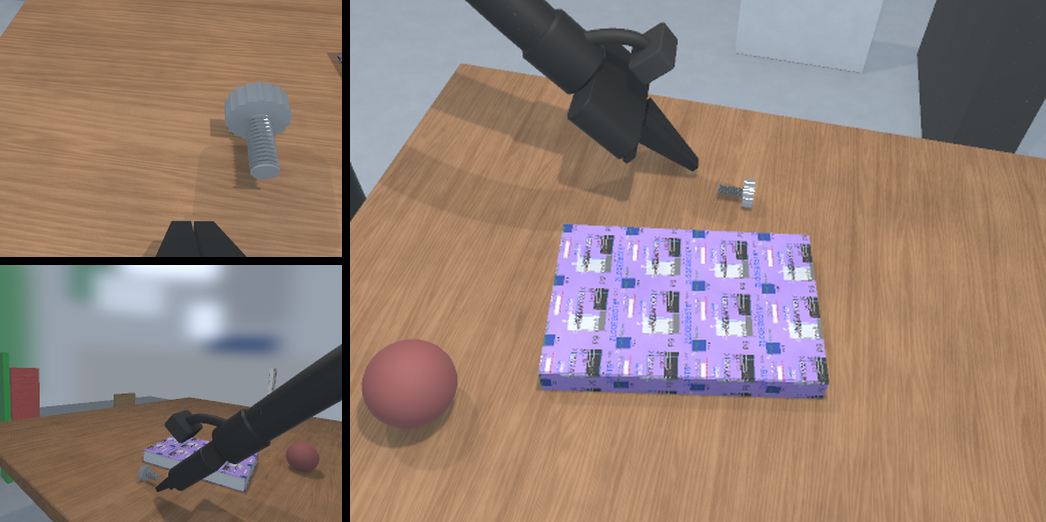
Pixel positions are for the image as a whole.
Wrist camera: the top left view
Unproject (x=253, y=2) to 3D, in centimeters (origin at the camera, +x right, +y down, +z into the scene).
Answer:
(5.9, -9.1, 23.0)

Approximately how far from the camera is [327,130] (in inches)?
6.39

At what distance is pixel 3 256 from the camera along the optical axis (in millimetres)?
119

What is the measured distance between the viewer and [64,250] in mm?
122

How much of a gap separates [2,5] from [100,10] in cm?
157.8

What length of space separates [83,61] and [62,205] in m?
0.090

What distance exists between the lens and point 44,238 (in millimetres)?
124

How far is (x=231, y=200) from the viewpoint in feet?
0.451

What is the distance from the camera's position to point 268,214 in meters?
0.134

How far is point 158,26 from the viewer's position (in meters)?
0.209

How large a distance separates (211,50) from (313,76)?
0.197 ft

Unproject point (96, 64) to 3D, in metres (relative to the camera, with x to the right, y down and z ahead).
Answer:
(-0.044, -0.038, 0.185)

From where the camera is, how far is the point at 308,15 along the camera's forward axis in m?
0.222

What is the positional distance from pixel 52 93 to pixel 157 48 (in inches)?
2.71

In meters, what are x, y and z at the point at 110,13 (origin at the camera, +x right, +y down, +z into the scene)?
(-0.042, -0.079, 0.216)

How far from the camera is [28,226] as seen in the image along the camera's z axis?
0.416 feet

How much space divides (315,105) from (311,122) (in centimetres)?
1.3
